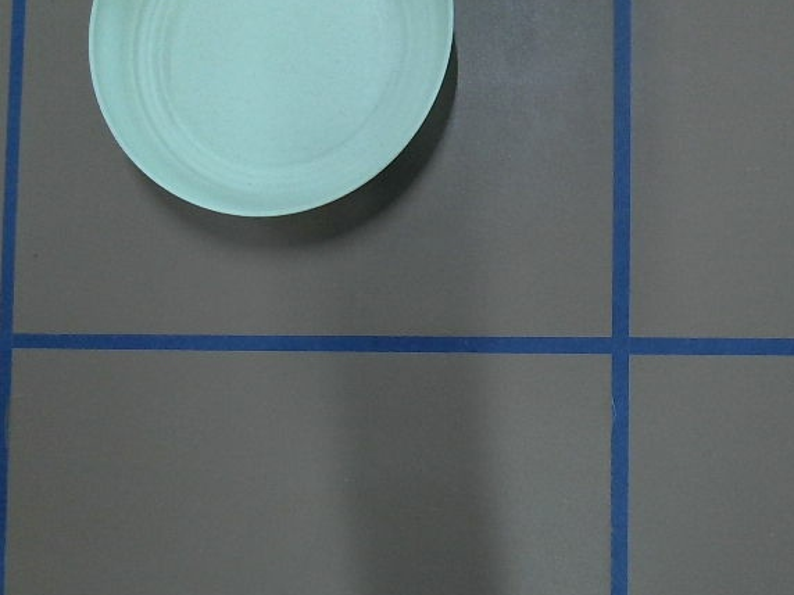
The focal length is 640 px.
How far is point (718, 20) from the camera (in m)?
0.38
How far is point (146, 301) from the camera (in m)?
0.42
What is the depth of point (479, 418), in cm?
39.4
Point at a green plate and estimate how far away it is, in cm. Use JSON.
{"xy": [271, 93], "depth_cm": 41.0}
